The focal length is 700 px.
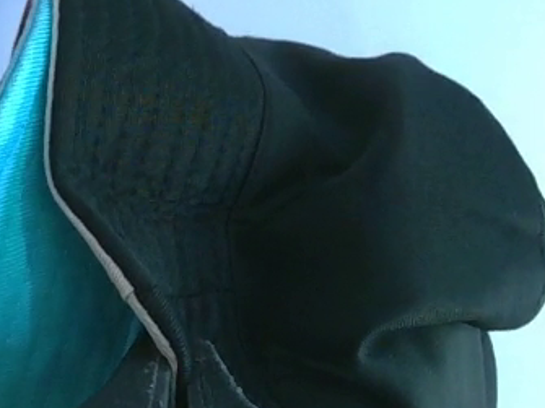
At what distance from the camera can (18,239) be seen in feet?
0.412

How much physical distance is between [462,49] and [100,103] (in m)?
0.808

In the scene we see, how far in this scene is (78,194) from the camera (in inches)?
5.26

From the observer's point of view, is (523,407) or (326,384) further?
(523,407)

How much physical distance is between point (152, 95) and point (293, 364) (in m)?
0.072

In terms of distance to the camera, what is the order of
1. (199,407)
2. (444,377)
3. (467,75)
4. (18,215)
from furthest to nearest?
(467,75)
(444,377)
(18,215)
(199,407)

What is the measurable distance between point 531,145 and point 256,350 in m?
0.800

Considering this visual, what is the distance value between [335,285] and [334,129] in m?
0.043

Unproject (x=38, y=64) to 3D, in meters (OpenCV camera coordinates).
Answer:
(-0.045, -0.027, 0.133)

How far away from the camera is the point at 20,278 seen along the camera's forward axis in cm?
12.6

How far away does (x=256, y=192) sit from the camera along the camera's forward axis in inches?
6.96

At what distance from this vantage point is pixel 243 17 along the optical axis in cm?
85.4

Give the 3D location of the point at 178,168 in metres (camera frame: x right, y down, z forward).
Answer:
(-0.022, -0.008, 0.158)

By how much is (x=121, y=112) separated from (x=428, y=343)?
0.097 meters

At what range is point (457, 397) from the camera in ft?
0.618

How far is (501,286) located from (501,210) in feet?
0.070

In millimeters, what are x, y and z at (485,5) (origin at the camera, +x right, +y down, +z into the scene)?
(248, -234, 895)

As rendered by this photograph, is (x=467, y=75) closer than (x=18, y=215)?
No

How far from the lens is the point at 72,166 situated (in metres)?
0.135

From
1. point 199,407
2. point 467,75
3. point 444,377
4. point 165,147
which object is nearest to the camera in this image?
point 199,407

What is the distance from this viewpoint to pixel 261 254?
178mm

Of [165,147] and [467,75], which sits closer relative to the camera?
[165,147]

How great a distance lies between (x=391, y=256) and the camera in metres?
0.171
